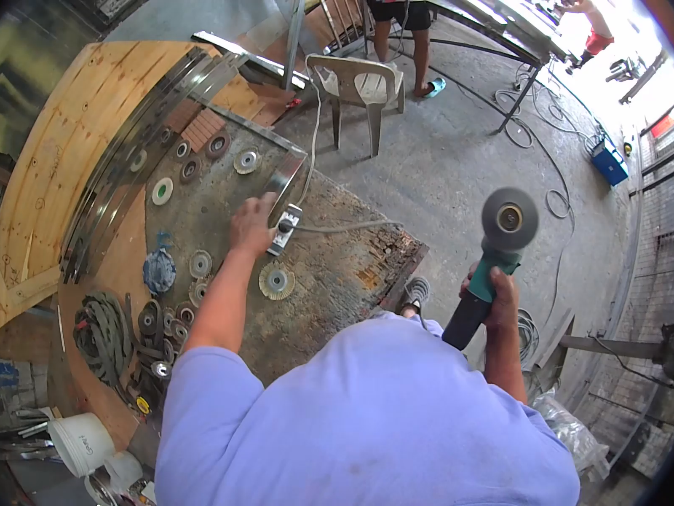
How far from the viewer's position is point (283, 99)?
1.50 metres

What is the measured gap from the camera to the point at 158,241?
2.265ft

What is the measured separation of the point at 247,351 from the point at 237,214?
35.1cm

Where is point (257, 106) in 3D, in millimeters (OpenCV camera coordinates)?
(-496, -936, 1411)

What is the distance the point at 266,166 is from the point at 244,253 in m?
0.33

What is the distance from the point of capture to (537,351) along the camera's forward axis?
1.17 m

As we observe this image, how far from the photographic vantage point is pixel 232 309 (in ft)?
1.26

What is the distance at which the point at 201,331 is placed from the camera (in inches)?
12.78

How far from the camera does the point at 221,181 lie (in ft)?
2.27

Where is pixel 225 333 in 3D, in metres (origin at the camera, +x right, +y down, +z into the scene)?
(-0.162, 0.117, 0.342)

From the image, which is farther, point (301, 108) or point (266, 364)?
point (301, 108)

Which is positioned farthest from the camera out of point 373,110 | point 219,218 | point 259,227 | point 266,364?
point 373,110

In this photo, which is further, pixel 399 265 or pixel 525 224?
pixel 399 265

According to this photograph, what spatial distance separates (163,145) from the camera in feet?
2.44

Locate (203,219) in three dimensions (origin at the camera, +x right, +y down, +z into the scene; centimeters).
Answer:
(-38.8, -10.1, 68.4)

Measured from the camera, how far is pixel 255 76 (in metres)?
1.32

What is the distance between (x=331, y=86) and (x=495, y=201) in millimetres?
1107

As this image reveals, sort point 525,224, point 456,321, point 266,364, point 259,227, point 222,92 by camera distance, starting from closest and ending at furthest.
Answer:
point 525,224
point 456,321
point 259,227
point 266,364
point 222,92

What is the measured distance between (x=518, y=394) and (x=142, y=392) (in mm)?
998

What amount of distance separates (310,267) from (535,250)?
1.45 m

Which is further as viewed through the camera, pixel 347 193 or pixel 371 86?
pixel 371 86

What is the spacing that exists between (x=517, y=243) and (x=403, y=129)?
1.41 m

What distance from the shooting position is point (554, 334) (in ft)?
3.80
